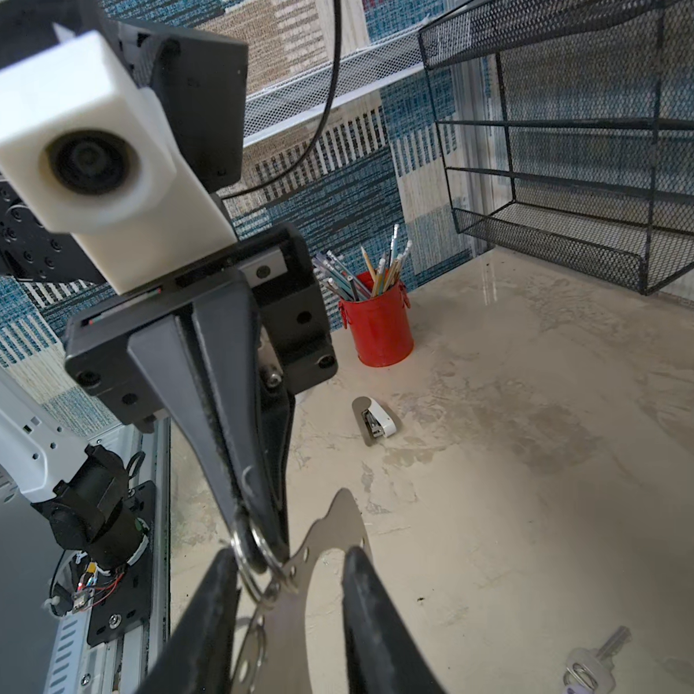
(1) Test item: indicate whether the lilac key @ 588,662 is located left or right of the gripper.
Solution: Right
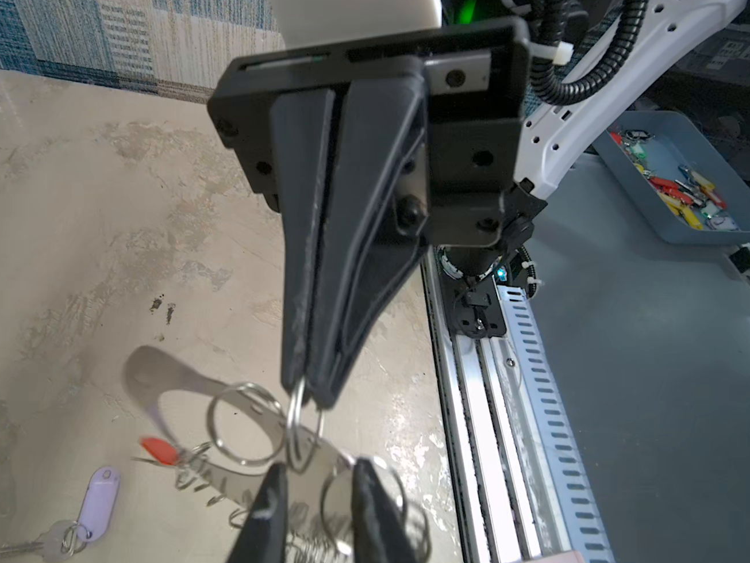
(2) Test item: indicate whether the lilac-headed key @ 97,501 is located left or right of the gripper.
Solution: Left
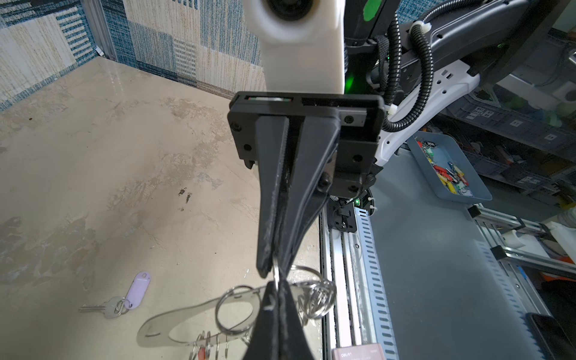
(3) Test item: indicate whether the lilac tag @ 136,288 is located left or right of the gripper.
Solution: Left
